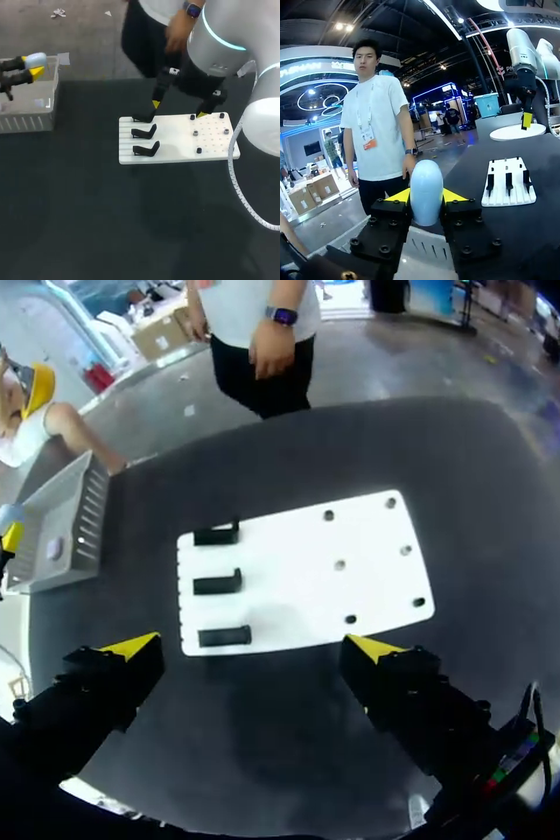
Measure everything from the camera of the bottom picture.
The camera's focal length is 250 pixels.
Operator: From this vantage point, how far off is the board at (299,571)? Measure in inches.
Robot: 10.8 inches
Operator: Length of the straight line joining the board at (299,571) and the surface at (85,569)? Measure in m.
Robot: 0.331 meters
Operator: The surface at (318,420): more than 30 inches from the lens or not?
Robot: no
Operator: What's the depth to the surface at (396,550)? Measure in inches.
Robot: 10.2 inches
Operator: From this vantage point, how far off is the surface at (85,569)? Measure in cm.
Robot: 30.4 centimeters
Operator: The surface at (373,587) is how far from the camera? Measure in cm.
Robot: 25.4 centimeters
